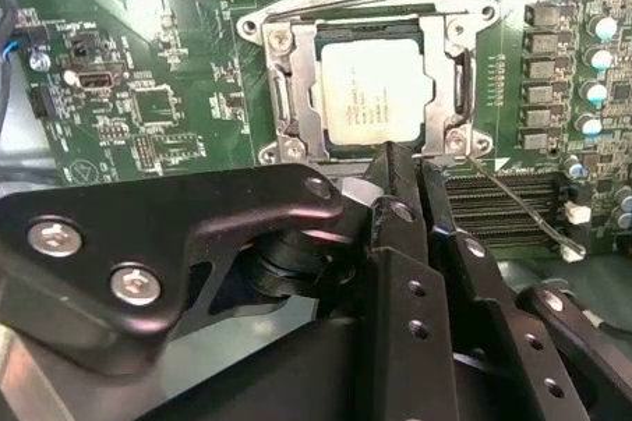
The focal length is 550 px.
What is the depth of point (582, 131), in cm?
23.4
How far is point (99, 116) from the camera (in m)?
0.24
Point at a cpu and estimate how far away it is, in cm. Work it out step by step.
Location: (367, 98)
Opposite edges: (321, 94), (432, 90)
Apparent span = sqrt((432 - 321)**2 + (94 - 90)**2) = 111 px
Physical span ~ 4.6 cm
Depth = focal length * physical span / apparent span = 550 * 4.6 / 111 = 22.8 cm
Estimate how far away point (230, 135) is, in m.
0.24
